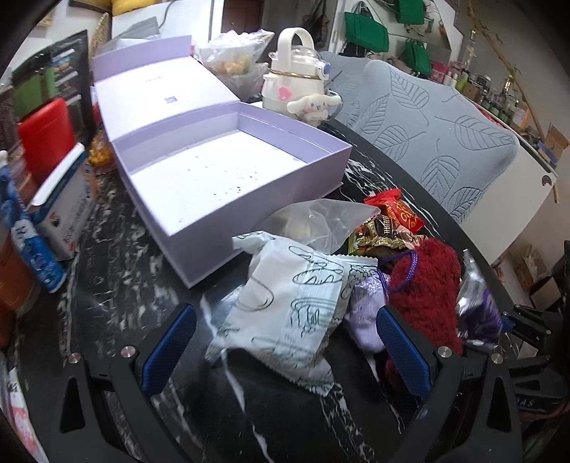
Estimate the distance from the camera to the spot at (442, 308). Give it in cm. Just the number.

9.4

dist the spot at (442, 308) to the spot at (106, 251), in cm? Just the number.

27.8

depth of the spot at (178, 405)
Give it in cm. Just the number.

9.6

Quick one: depth of the spot at (388, 320), in cm? Just the number.

9.4

From the camera, how far is the spot at (429, 295), in cm? Just the number.

10.0

From the camera's point of view, which is nearer: the spot at (106, 251) or the spot at (339, 310)?

spot at (339, 310)

What distance separates the spot at (339, 310) from the spot at (388, 320), in cm? Just the number.

3.2

